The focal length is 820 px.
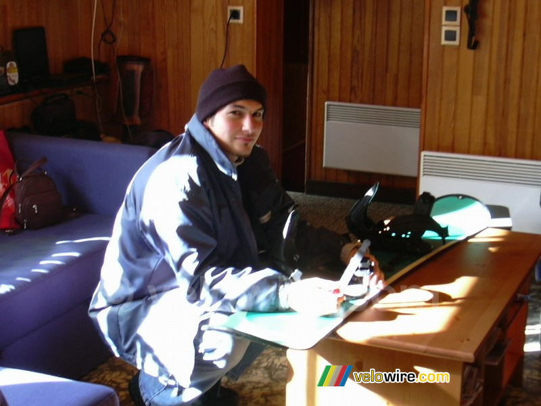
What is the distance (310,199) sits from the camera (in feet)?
16.7

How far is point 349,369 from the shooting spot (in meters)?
2.10

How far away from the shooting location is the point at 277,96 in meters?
4.76

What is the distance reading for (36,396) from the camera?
6.44 feet

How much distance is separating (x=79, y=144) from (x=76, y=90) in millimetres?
1034

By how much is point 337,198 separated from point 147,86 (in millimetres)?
1361

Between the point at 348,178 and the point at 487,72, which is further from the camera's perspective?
the point at 348,178

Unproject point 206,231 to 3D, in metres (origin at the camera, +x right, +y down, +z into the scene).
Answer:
(-0.17, 0.08, 2.19)

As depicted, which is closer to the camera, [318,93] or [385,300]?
[385,300]

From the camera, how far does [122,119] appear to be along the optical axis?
15.3ft

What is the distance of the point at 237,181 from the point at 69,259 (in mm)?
829

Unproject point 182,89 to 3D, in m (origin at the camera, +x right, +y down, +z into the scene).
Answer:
(-0.50, -0.65, 4.67)

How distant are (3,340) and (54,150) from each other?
1.17 meters

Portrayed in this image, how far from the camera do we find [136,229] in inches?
91.0

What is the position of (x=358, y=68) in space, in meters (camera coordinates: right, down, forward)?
(0.53, -0.80, 4.88)

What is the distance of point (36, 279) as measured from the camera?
273 centimetres

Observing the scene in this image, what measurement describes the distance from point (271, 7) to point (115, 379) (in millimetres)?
2462

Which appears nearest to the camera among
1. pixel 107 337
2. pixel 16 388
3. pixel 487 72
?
pixel 16 388

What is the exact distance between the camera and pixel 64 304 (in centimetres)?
284

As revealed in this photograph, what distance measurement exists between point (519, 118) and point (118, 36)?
2.28 m

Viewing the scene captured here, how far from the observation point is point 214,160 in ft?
7.63

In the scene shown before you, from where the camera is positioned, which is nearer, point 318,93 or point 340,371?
point 340,371

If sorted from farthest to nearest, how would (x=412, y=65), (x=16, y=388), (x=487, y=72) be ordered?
(x=412, y=65), (x=487, y=72), (x=16, y=388)
